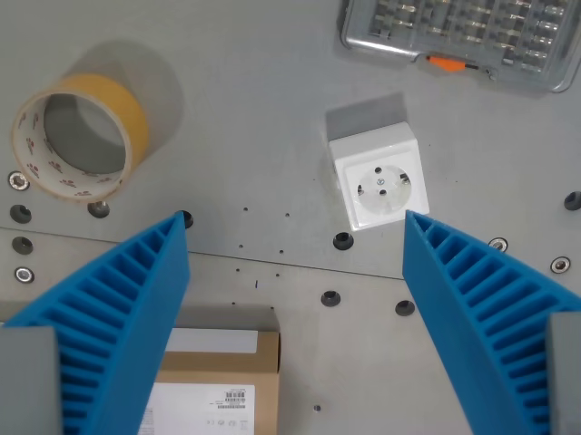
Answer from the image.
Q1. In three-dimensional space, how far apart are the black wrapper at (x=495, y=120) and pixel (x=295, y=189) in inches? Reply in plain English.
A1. This image doesn't seem to have a black wrapper in it.

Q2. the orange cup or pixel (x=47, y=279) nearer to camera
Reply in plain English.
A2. There isn't an orange cup in this view.

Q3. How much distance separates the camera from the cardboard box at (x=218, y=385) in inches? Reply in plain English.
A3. 18.5 inches from the camera.

